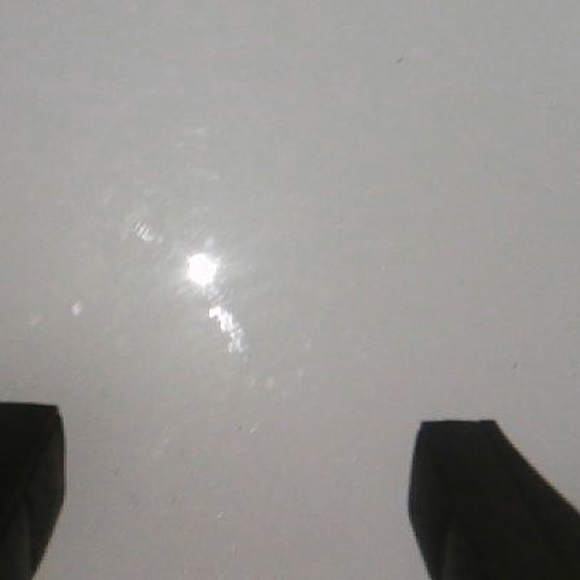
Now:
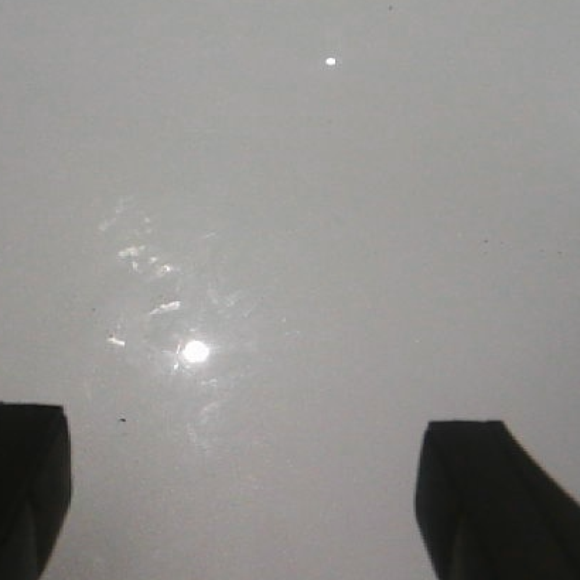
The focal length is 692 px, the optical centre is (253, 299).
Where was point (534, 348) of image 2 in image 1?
hidden
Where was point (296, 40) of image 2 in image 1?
[296, 110]
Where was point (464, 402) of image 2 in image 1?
hidden
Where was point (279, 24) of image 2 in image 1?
[277, 90]
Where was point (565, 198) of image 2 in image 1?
out of view
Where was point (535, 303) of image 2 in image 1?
[563, 443]
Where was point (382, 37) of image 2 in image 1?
[391, 100]
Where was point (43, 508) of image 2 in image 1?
on the gripper
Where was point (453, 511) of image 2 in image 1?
on the gripper
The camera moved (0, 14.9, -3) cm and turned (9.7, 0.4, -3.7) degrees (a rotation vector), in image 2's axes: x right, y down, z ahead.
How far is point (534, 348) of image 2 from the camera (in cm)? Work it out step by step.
In image 1: hidden, so can't triangulate
Depth by eye: about 37.3 cm
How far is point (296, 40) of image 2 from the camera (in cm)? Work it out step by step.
In image 1: (296, 110)
Lens distortion: small
With the camera's turn undone = (296, 110) rotated by (-9.7, -0.4, 3.7) degrees = (298, 234)
Shift in y = 234 - 40 = 194 px
Pixels from centre = 234 - 299 = -65 px
Depth = (focal length * move down - pixels from centre * move ahead) / shift = (692 * 14.9 - (-65) * (-3)) / 194 = (10310.8 - 195) / 194 = 10115.8 / 194 = 52.1 cm
